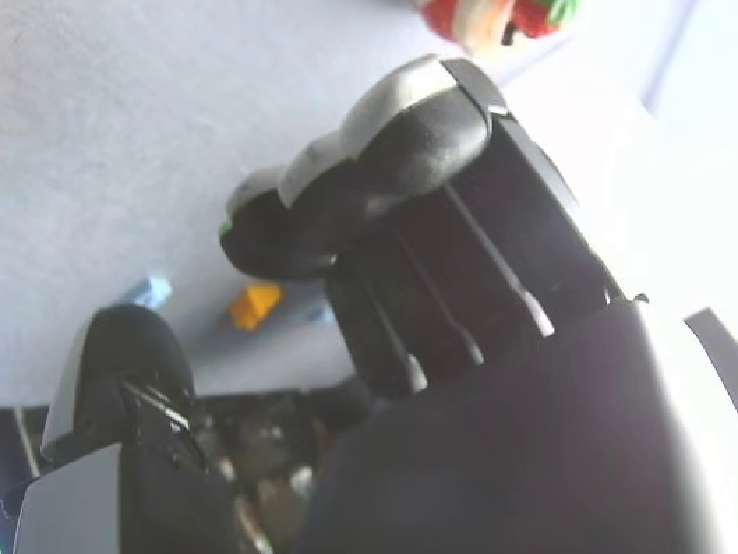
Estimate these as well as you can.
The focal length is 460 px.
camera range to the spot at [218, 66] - 21 centimetres
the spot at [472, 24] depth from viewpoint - 18 centimetres
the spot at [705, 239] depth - 25 centimetres
